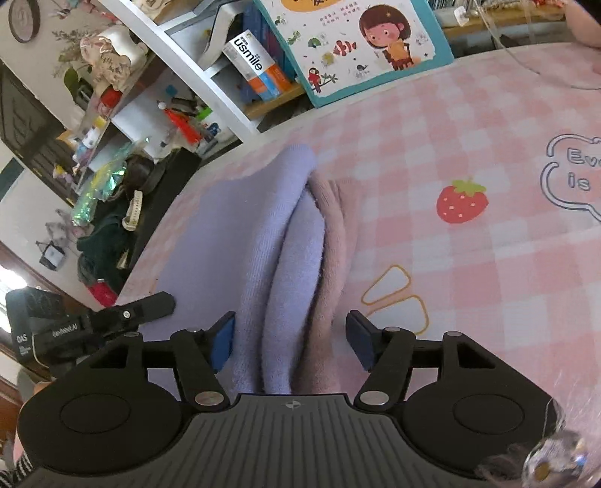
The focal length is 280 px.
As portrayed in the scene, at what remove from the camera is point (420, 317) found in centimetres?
14.1

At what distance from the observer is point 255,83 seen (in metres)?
0.456

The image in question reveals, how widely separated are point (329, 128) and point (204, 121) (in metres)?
0.395

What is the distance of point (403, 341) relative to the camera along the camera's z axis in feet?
0.273

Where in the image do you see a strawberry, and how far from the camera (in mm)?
[462, 200], 164 mm

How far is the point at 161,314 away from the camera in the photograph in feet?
0.650

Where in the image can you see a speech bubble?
(571, 176)

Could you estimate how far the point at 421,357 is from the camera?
3.16 inches

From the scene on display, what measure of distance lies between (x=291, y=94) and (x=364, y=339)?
47.6 centimetres

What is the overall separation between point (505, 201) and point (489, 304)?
0.073 m

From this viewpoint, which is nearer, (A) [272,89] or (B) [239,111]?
(A) [272,89]

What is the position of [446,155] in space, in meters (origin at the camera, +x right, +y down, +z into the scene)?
(0.127, -0.078, 0.195)

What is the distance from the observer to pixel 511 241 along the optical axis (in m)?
0.126

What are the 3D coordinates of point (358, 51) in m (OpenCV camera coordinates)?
(0.099, -0.293, 0.329)

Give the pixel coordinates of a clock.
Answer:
[24, 18]

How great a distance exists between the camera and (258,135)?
52.4cm

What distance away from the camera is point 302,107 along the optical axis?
48.3cm

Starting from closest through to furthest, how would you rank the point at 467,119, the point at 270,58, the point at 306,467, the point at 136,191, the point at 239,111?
1. the point at 306,467
2. the point at 467,119
3. the point at 270,58
4. the point at 239,111
5. the point at 136,191

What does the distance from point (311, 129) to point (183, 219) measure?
0.922 feet

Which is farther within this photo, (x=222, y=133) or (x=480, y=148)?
(x=222, y=133)
